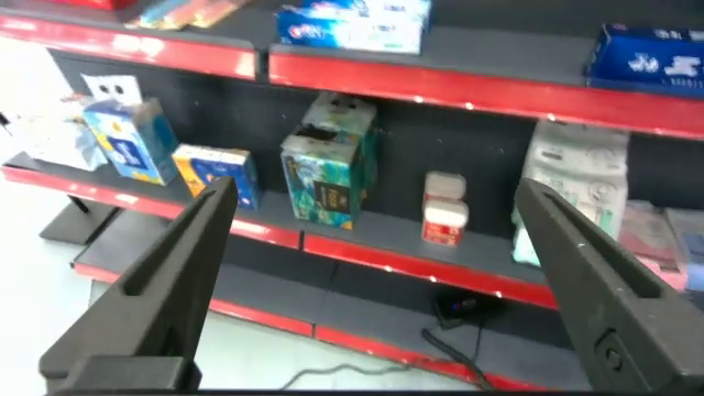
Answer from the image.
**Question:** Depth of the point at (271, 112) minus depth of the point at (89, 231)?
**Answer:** -33.6 centimetres

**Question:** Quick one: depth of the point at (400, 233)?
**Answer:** 75.1 centimetres

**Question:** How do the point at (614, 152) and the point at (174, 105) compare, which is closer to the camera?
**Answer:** the point at (614, 152)

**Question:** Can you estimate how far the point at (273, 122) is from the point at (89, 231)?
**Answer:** 82.5 centimetres

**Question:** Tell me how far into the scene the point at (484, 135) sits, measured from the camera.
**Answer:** 77.6 centimetres

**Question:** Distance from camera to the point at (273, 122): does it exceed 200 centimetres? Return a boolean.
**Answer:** false

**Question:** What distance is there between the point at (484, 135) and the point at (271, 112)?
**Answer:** 50.7 centimetres

